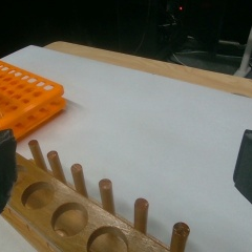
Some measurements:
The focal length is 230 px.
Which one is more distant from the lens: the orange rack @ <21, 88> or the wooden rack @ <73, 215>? orange rack
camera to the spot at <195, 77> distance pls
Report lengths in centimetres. 47.6
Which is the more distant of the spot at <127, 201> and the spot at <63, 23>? spot at <63, 23>
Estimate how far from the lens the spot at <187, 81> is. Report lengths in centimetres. 46.4
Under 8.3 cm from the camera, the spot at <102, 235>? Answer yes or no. no
